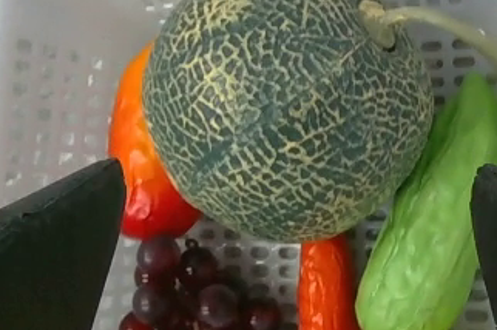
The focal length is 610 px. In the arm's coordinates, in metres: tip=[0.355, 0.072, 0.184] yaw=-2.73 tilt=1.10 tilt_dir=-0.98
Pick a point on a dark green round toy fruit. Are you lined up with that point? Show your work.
Dark green round toy fruit: at (290, 105)
Spot straight below the gripper: (371, 191)
Offset right in the image ≈ -0.020 m
Offset up in the image ≈ 0.027 m
Image right, in the arm's axes = (cos(yaw), sin(yaw)) = (cos(-2.73), sin(-2.73)) = (-0.916, -0.400)
Image up, in the arm's axes = (-sin(yaw), cos(yaw)) = (0.400, -0.916)
Move = offset right * image right + offset up * image up = -0.020 * (-0.916, -0.400) + 0.027 * (0.400, -0.916) = (0.029, -0.017) m
Goal = tip + move = (0.355, 0.072) + (0.029, -0.017) = (0.384, 0.055) m
Distance to move = sqrt(0.029^2 + (-0.017)^2) = 0.034 m
Lined up (within 0.02 m)? 0.034 >= 0.02, so no
